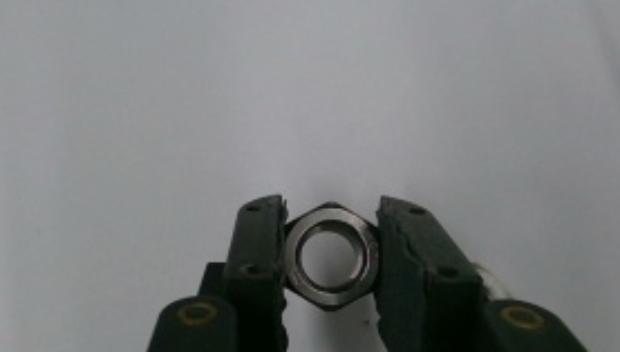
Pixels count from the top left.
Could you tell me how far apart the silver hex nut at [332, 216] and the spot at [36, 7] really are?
130mm

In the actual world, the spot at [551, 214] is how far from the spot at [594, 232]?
11mm

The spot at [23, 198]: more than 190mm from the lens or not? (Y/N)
N

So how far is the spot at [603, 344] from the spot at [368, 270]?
69mm

